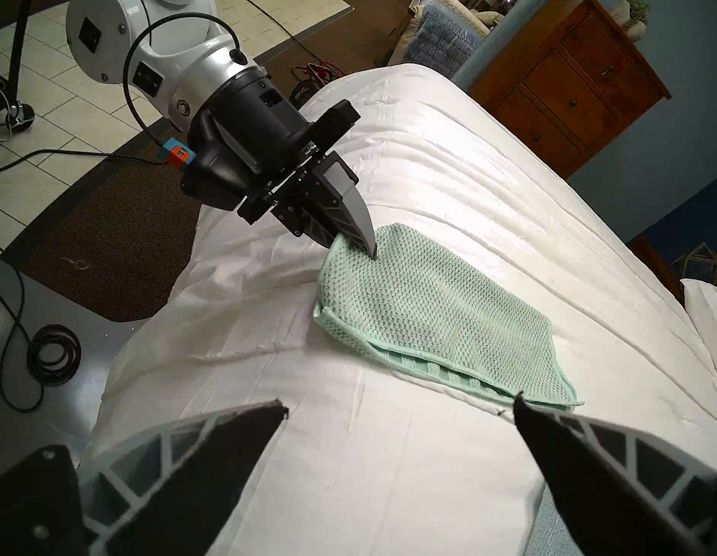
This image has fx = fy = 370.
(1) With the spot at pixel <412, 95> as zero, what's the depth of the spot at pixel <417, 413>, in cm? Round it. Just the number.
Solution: -44
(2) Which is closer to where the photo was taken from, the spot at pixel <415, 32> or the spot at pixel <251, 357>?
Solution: spot at pixel <251, 357>
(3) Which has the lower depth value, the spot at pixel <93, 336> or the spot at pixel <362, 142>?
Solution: spot at pixel <362, 142>
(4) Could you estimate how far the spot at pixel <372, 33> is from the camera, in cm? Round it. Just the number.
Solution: 388
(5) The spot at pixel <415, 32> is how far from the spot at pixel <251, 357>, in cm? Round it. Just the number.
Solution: 372
